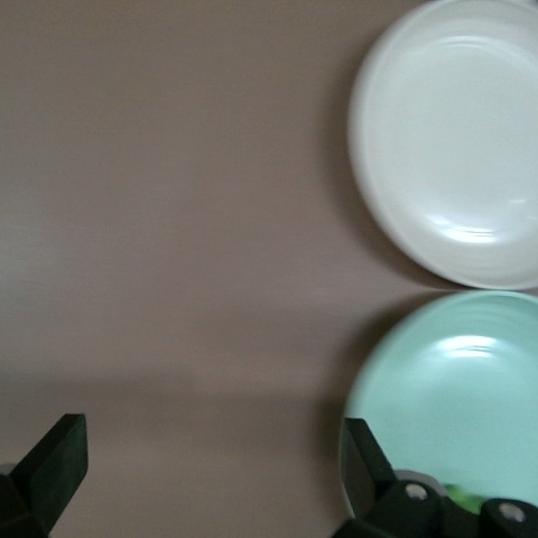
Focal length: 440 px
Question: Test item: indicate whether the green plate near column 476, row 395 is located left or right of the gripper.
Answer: Should be right.

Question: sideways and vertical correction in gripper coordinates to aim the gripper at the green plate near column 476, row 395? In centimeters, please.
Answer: It's 17.2cm right and 3.3cm down.

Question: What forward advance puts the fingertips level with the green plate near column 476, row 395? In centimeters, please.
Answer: The green plate near column 476, row 395: 13.2cm.

